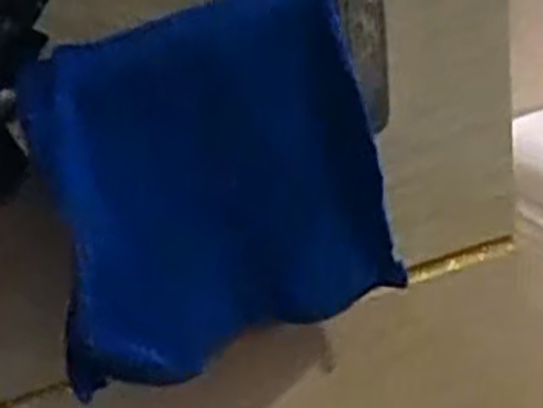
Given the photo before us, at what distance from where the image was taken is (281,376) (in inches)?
16.39

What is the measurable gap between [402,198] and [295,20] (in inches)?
4.78

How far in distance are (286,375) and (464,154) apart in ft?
0.381

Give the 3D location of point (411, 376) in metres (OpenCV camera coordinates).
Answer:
(0.064, 0.079, 0.465)

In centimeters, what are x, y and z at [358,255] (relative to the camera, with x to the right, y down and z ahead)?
(3.2, 1.9, 38.1)

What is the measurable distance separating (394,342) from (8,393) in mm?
165

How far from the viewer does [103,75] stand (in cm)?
30.8

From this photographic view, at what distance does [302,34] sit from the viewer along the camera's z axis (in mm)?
330

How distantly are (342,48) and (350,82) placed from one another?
0.040 feet

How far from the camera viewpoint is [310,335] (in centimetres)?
40.6

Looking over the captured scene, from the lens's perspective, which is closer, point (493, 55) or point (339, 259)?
point (339, 259)

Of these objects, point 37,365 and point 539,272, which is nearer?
point 37,365

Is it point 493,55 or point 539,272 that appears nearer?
point 493,55

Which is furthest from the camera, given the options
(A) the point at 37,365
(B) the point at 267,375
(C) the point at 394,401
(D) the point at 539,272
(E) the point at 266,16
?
(D) the point at 539,272

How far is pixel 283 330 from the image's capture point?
1.295ft

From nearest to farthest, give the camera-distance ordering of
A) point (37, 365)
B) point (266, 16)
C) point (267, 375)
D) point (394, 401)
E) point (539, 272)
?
point (266, 16) < point (37, 365) < point (267, 375) < point (394, 401) < point (539, 272)

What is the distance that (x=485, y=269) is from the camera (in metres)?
0.457

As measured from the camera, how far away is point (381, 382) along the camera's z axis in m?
0.453

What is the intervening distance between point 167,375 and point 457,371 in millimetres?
192

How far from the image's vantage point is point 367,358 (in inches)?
17.15

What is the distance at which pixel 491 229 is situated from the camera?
44.9cm

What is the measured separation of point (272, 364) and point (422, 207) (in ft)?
0.302

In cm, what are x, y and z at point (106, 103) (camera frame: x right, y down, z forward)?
(-5.0, -3.1, 31.3)
